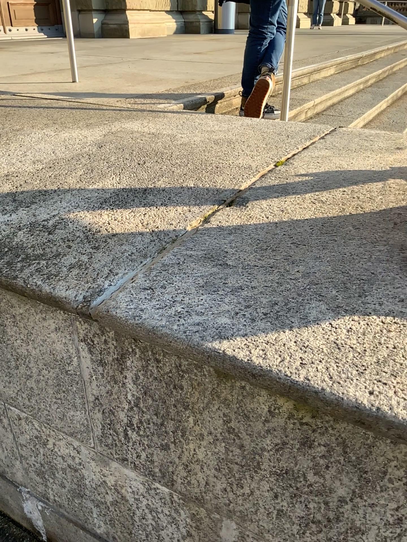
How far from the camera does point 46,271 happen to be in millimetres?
780

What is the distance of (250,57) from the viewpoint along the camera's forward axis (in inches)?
100

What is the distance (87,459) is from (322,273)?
822 millimetres

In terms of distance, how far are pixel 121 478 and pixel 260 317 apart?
0.72 metres

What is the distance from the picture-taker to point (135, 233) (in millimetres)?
894

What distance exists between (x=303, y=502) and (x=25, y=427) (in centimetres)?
82

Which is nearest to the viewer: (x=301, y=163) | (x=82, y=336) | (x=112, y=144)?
(x=82, y=336)

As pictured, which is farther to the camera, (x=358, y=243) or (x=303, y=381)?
(x=358, y=243)

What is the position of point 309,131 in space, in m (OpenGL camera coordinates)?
(0.39, 0.49, -1.64)

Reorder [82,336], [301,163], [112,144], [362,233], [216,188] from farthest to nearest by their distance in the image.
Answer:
[112,144] > [301,163] > [216,188] > [82,336] > [362,233]

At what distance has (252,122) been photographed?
5.88ft

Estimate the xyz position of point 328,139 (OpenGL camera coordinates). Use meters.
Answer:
(0.43, 0.43, -1.53)

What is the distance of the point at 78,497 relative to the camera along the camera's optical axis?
1308mm

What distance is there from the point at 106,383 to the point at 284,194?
58 cm

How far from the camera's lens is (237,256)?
0.81 metres

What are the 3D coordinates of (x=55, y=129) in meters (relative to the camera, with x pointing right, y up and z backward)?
(-0.54, 0.50, -1.65)

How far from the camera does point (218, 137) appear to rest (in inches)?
60.9

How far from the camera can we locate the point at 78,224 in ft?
3.04

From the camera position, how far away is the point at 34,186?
113cm

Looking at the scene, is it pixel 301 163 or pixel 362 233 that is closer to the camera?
pixel 362 233

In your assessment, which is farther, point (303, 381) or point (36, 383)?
point (36, 383)

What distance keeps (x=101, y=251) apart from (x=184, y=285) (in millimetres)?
198

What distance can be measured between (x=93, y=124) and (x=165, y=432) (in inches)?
48.0
